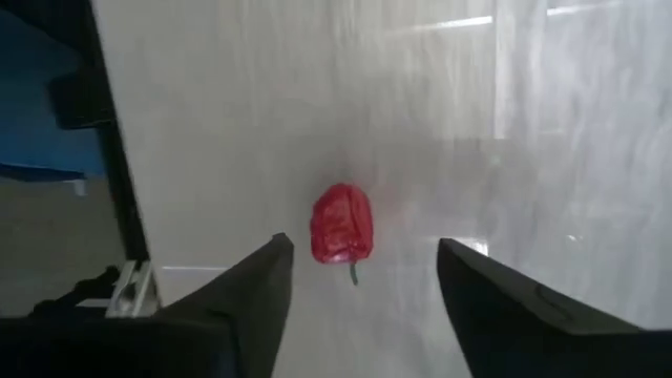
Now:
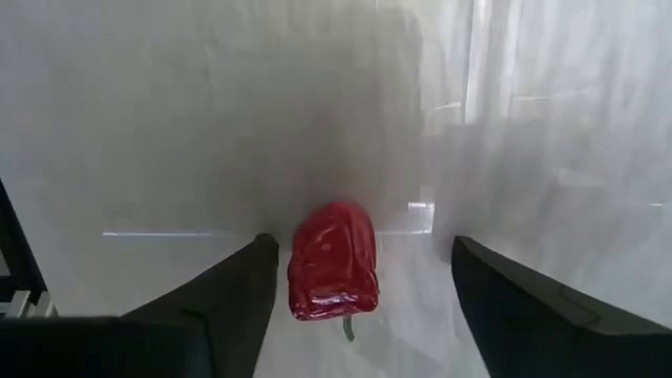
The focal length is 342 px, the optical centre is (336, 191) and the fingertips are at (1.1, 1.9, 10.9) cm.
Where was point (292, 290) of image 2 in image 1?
[313, 238]
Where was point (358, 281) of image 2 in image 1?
[358, 233]
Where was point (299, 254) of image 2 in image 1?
[318, 215]
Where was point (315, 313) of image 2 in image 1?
[329, 256]
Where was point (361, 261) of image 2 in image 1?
[356, 221]
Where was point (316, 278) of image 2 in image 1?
[329, 231]
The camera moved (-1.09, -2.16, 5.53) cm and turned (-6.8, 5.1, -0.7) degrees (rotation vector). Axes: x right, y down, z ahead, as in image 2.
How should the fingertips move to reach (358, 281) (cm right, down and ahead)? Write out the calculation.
In image 1: (358, 233)
Lens distortion: small
Without the rotation = (358, 233) rotated by (6.8, -5.1, 0.7) degrees = (327, 192)
Shift in y = 192 − 281 = -89 px
Pixels from centre = 192 − 191 = 1 px
Depth = (focal length × move down − pixels from centre × move ahead) / shift = (342 × (-2.16) − 1 × 5.53) / (-89) = (-738.72 − 5.53) / (-89) = -744.25 / (-89) = 8.4 cm
Right of the camera = (x − centre x) × depth / focal length = (358 − 336) × 8.4 / 342 = 0.5 cm
Down from the camera = (y − centre y) × depth / focal length = (281 − 191) × 8.4 / 342 = 2.2 cm
Offset = (right, down, depth) − fingertips = (0.5, 2.2, 8.4) − (1.1, 1.9, 10.9) = (-0.6, 0.3, -2.5) cm
Between the fingers? maybe
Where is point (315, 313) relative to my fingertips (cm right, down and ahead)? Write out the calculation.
In image 1: (329, 256)
Lens distortion: small
Without the rotation = (329, 256) rotated by (6.8, -5.1, 0.7) degrees = (298, 215)
Shift in y = 215 − 313 = -98 px
Pixels from centre = 215 − 191 = 24 px
Depth = (focal length × move down − pixels from centre × move ahead) / shift = (342 × (-2.16) − 24 × 5.53) / (-98) = (-738.72 − 132.72) / (-98) = -871.44 / (-98) = 8.9 cm
Right of the camera = (x − centre x) × depth / focal length = (315 − 336) × 8.9 / 342 = -0.5 cm
Down from the camera = (y − centre y) × depth / focal length = (313 − 191) × 8.9 / 342 = 3.2 cm
Offset = (right, down, depth) − fingertips = (-0.5, 3.2, 8.9) − (1.1, 1.9, 10.9) = (-1.6, 1.3, -2.0) cm
Between the fingers? yes
